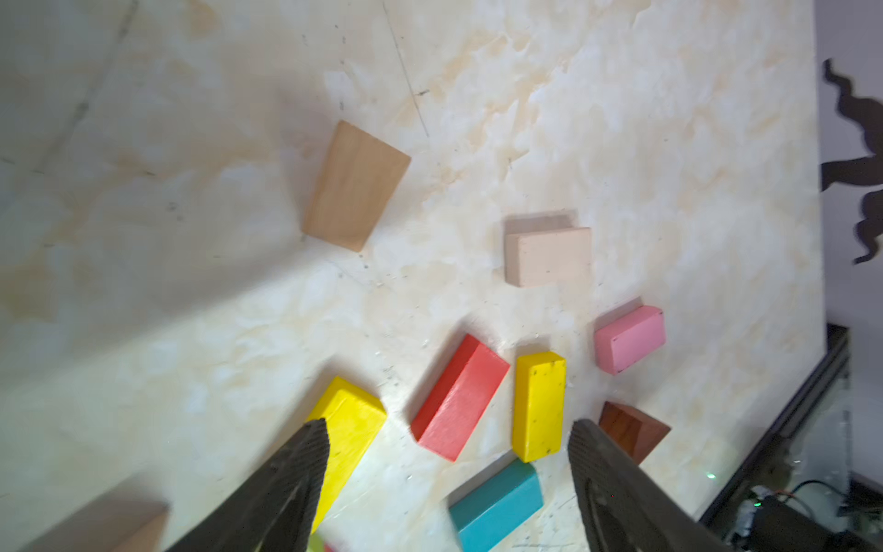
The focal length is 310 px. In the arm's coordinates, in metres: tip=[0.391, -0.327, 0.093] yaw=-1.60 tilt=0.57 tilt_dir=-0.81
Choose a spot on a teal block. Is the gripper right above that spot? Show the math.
Teal block: pixel (498, 507)
Where the gripper would land: (385, 356)
Error right in the picture ≈ 0.065 m
Error up in the picture ≈ -0.095 m
Picture right, in the arm's axes = (cos(yaw), sin(yaw)) = (cos(-1.60), sin(-1.60)) = (-0.029, -1.000)
Picture up, in the arm's axes = (-sin(yaw), cos(yaw)) = (1.000, -0.029)
Move = error right * picture right + error up * picture up = 0.065 * (-0.029, -1.000) + (-0.095) * (1.000, -0.029) = (-0.097, -0.062) m
Target = tip + move = (0.391, -0.327) + (-0.097, -0.062) = (0.294, -0.389) m
Length of the move = sqrt((-0.097)^2 + (-0.062)^2) = 0.115 m
Lined up (within 0.02 m)? 0.115 >= 0.02, so no
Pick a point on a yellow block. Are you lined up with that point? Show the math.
Yellow block: pixel (541, 370)
Where the gripper would land: (385, 356)
Error right in the picture ≈ 0.095 m
Error up in the picture ≈ -0.019 m
Picture right, in the arm's axes = (cos(yaw), sin(yaw)) = (cos(-1.60), sin(-1.60)) = (-0.029, -1.000)
Picture up, in the arm's axes = (-sin(yaw), cos(yaw)) = (1.000, -0.029)
Move = error right * picture right + error up * picture up = 0.095 * (-0.029, -1.000) + (-0.019) * (1.000, -0.029) = (-0.022, -0.094) m
Target = tip + move = (0.391, -0.327) + (-0.022, -0.094) = (0.369, -0.421) m
Length of the move = sqrt((-0.022)^2 + (-0.094)^2) = 0.097 m
Lined up (within 0.02 m)? 0.097 >= 0.02, so no
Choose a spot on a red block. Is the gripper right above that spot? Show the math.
Red block: pixel (443, 426)
Where the gripper would land: (385, 356)
Error right in the picture ≈ 0.028 m
Error up in the picture ≈ -0.037 m
Picture right, in the arm's axes = (cos(yaw), sin(yaw)) = (cos(-1.60), sin(-1.60)) = (-0.029, -1.000)
Picture up, in the arm's axes = (-sin(yaw), cos(yaw)) = (1.000, -0.029)
Move = error right * picture right + error up * picture up = 0.028 * (-0.029, -1.000) + (-0.037) * (1.000, -0.029) = (-0.038, -0.027) m
Target = tip + move = (0.391, -0.327) + (-0.038, -0.027) = (0.353, -0.354) m
Length of the move = sqrt((-0.038)^2 + (-0.027)^2) = 0.047 m
Lined up (within 0.02 m)? 0.047 >= 0.02, so no
